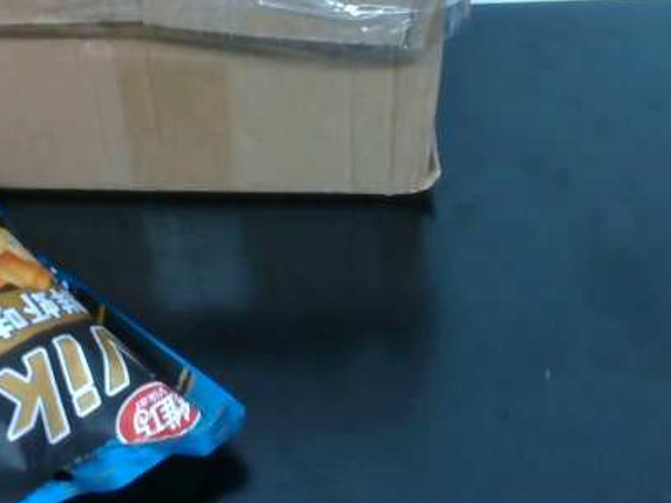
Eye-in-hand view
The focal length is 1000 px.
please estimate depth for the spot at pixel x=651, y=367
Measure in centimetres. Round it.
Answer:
44 cm
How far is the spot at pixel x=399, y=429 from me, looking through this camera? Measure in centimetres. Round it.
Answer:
42 cm
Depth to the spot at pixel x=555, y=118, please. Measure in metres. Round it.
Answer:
0.58 m
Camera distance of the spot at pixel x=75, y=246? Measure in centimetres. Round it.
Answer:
50 cm
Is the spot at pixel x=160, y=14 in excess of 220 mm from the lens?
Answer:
Yes
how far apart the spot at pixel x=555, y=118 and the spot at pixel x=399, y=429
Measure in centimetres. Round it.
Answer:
24 cm
